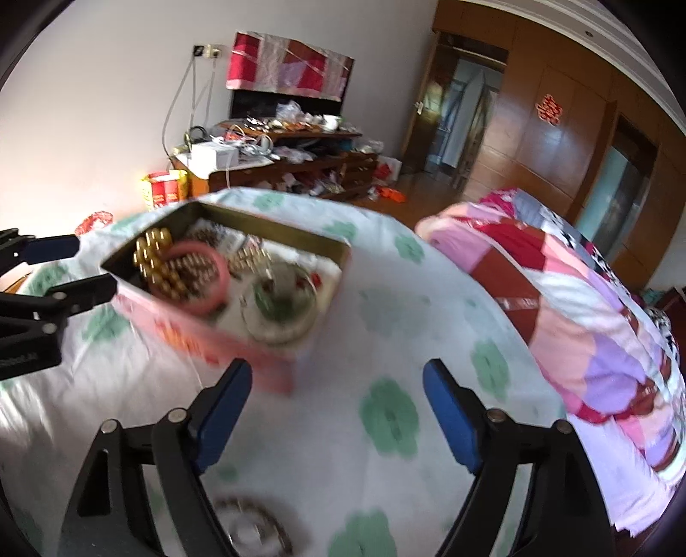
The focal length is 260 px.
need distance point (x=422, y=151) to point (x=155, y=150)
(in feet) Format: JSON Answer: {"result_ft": 10.8}
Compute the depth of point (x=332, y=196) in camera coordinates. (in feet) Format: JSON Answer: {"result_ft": 5.7}
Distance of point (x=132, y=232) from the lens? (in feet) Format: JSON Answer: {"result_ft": 0.8}
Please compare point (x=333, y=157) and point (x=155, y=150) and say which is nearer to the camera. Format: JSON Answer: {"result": "point (x=155, y=150)"}
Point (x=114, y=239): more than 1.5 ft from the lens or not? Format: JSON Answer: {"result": false}
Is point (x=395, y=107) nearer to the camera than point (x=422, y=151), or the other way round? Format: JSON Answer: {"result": "point (x=395, y=107)"}
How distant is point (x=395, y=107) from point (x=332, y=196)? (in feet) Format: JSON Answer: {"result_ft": 5.0}
